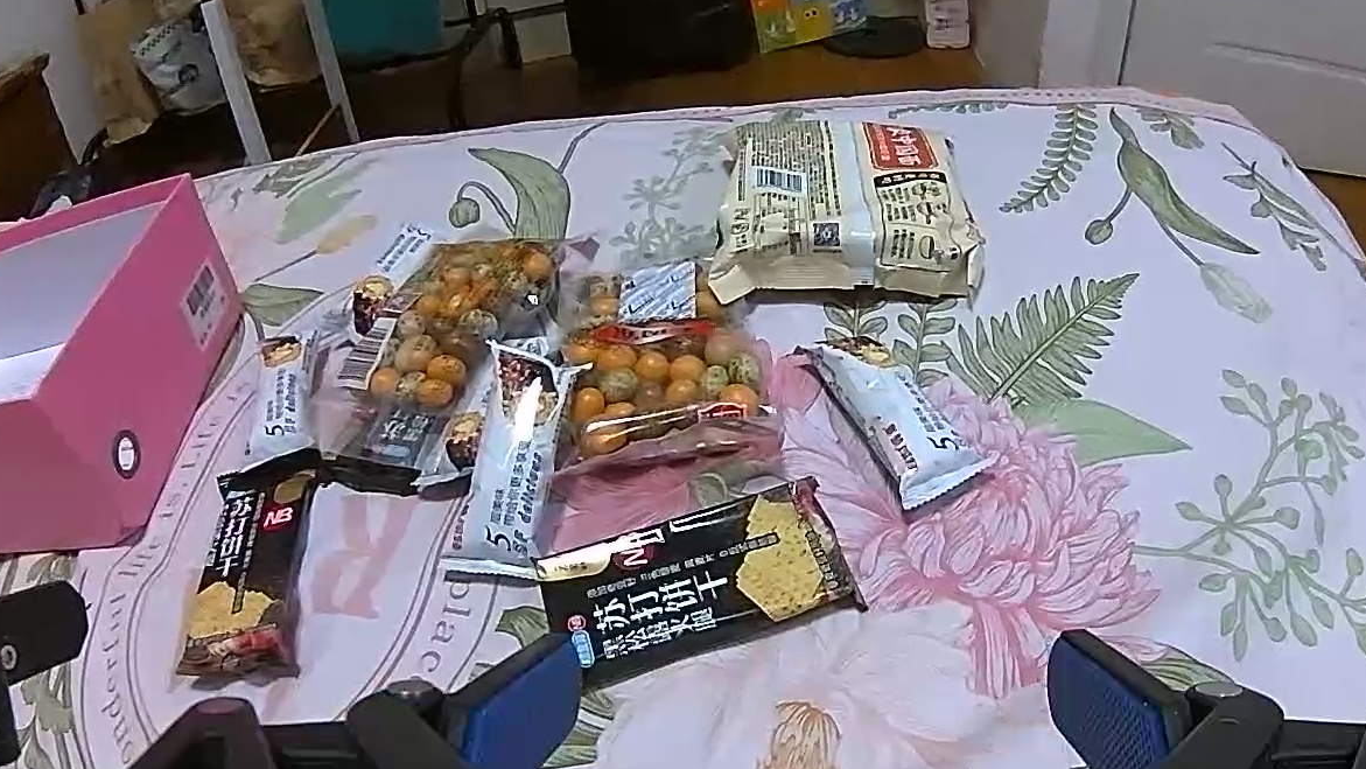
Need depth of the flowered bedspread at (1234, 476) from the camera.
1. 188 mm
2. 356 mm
2.
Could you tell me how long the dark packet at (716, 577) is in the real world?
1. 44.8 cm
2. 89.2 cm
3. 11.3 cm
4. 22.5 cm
3.
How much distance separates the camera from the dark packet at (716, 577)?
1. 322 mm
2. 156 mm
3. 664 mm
1.
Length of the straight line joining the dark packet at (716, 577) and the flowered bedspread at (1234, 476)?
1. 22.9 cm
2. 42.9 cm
1.
